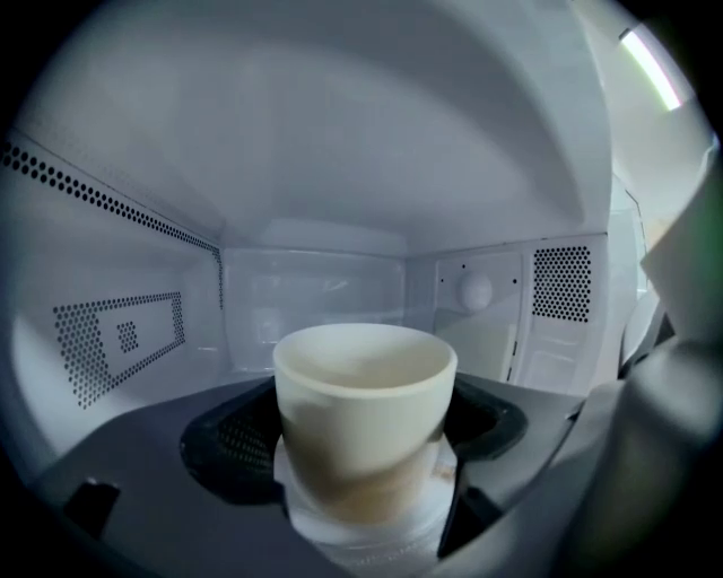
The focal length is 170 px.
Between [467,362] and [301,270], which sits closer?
[467,362]

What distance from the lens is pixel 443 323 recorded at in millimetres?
215

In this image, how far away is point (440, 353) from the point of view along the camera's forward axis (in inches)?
3.03

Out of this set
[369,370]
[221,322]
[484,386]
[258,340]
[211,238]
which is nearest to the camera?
[484,386]

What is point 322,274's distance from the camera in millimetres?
249

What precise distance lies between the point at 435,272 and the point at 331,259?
6.05 inches

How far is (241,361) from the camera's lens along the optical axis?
21.0 cm

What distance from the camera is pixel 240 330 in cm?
21.0

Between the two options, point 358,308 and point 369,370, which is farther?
point 358,308

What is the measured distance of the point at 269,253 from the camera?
219 millimetres

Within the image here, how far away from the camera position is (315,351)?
0.088 meters

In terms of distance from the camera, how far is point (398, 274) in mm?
293

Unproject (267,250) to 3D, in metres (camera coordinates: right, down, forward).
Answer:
(-0.131, -0.057, 0.217)

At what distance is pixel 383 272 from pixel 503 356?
0.672ft

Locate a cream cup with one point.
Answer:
[362,417]

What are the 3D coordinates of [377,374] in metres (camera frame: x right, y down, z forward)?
(0.010, 0.049, 0.094)

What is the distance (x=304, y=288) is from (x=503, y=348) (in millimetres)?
255

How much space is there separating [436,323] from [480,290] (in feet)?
0.266
